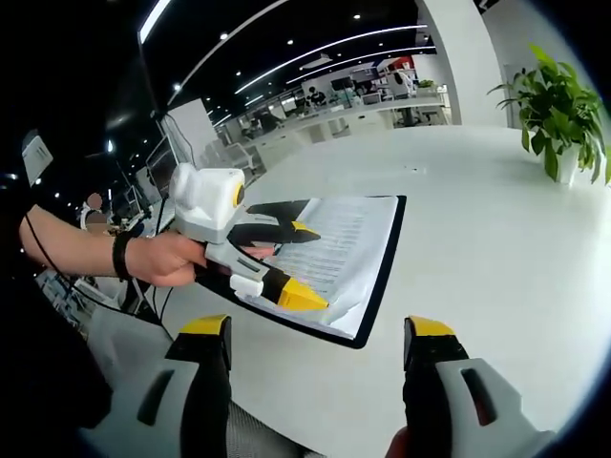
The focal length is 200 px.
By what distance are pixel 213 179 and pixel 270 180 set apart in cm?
67.9

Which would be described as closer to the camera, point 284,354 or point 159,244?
point 159,244

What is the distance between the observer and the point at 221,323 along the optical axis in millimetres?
124

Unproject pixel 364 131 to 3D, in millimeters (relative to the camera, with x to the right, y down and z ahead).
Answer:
(619, -1237, 2166)

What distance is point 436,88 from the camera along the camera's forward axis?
303.4 cm

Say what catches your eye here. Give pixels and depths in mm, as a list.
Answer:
- folder [382, 268]: 272 mm

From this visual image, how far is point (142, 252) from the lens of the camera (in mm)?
177

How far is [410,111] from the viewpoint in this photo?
3293 millimetres

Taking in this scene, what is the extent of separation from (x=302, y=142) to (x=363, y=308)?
2.82 meters

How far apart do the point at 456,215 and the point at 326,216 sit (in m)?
0.26

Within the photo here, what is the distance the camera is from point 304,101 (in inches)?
177.43

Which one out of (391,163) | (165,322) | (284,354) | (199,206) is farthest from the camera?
(391,163)

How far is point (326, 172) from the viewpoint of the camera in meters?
0.66

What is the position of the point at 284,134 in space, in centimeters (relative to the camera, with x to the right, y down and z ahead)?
(-40.4, -143.0, 264.0)

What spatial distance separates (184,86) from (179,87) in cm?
37.0

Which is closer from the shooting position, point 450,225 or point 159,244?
point 159,244

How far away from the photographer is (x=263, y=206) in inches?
24.07

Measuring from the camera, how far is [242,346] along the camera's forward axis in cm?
24.2
